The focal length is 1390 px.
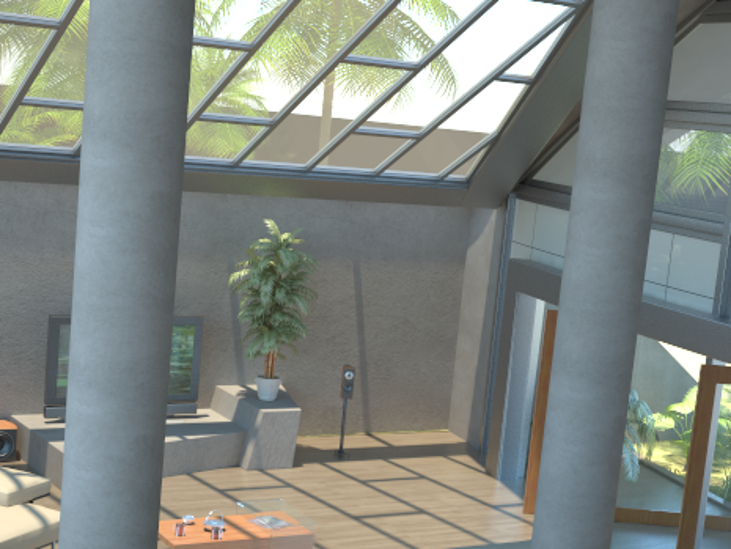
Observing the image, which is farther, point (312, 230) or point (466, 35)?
point (312, 230)

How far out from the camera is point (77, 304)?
525 centimetres

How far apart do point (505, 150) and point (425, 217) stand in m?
2.30

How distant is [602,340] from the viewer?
634cm

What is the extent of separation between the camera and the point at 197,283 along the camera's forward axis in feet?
47.8

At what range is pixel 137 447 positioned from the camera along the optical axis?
5.27 metres

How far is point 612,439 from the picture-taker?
643 centimetres

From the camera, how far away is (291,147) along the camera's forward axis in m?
13.1

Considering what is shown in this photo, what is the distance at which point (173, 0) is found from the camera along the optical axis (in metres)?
5.10

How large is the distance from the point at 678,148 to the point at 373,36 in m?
2.85

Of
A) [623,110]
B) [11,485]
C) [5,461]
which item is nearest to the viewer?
[623,110]

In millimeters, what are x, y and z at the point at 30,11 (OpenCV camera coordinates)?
(-2377, -1861, 10121)

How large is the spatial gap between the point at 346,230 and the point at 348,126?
2.66m

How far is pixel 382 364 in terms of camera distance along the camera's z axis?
51.9ft

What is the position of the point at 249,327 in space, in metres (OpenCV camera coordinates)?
(-1.24, 0.58, 14.93)

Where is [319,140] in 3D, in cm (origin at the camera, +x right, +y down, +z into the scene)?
(-42, -123, 1303)

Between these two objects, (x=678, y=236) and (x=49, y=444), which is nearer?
(x=678, y=236)

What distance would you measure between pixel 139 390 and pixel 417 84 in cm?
736

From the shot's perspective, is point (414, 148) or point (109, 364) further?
point (414, 148)

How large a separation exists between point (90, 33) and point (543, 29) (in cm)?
693

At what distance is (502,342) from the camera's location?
567 inches

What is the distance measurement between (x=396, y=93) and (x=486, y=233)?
12.2 ft

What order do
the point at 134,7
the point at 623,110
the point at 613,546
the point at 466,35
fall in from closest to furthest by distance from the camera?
1. the point at 134,7
2. the point at 623,110
3. the point at 466,35
4. the point at 613,546
